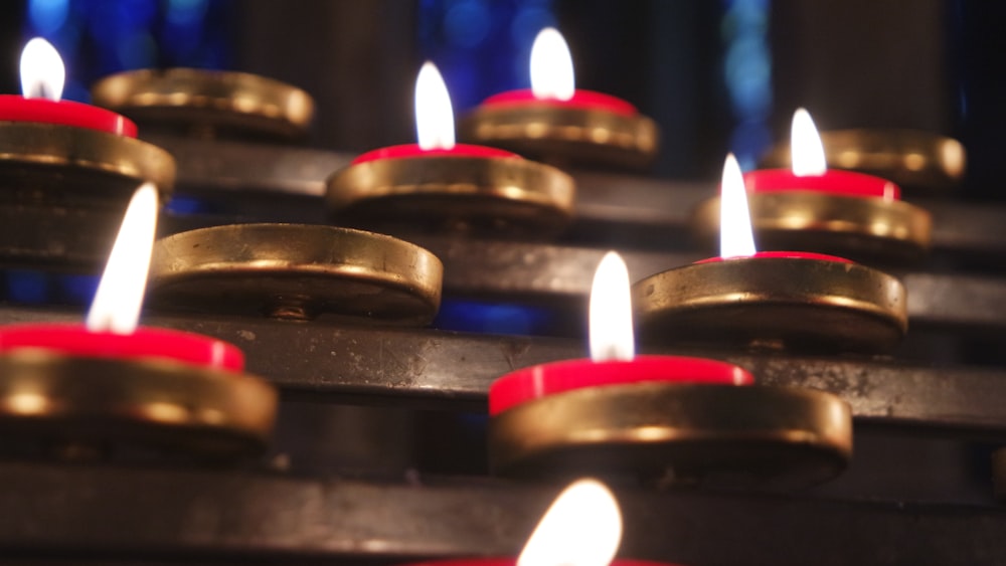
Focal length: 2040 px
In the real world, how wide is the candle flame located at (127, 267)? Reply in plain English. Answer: Around 0.006 m, I'd say.
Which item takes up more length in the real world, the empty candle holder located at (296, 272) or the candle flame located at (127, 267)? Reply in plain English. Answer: The empty candle holder is the bigger object.
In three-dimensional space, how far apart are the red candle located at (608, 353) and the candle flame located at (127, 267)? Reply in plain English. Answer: approx 0.082 m
